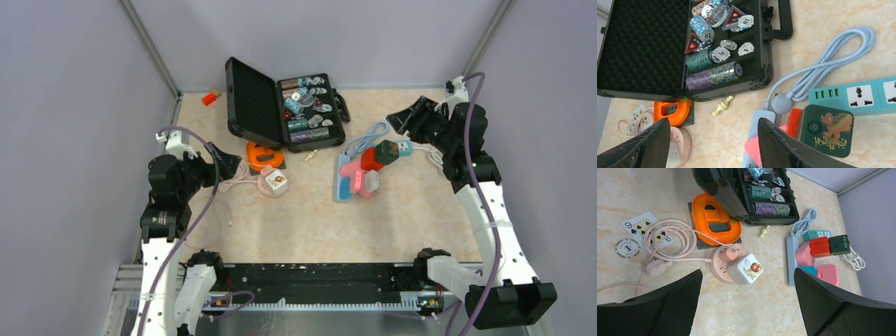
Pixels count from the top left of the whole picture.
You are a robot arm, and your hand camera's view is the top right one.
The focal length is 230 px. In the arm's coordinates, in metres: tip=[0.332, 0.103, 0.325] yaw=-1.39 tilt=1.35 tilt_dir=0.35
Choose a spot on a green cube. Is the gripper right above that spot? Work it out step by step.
Green cube: pixel (827, 129)
Spot straight below the gripper: (822, 164)
Gap right in the image ≈ 0.040 m
Gap up in the image ≈ 0.024 m
Image right, in the arm's axes = (cos(yaw), sin(yaw)) = (cos(-1.39), sin(-1.39)) = (0.180, -0.984)
Image up, in the arm's axes = (-sin(yaw), cos(yaw)) = (0.984, 0.180)
Move = gap right × image right + gap up × image up = 0.040 × (0.180, -0.984) + 0.024 × (0.984, 0.180) = (0.031, -0.035) m
Target = tip + move = (0.332, 0.103) + (0.031, -0.035) = (0.363, 0.068) m
Length of the move = √(0.031² + (-0.035)²) = 0.047 m
Lined up (within 0.02 m)? 0.047 ≥ 0.02, so no
